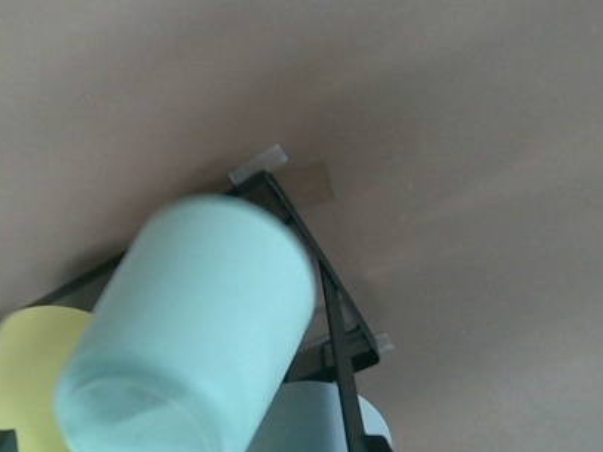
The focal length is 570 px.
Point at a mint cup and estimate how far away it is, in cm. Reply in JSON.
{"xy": [189, 347], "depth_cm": 16.7}
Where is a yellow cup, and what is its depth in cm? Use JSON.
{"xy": [27, 377], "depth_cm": 20.7}
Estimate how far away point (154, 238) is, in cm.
20.4
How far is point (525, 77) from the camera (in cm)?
26.5
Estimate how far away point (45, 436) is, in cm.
19.4
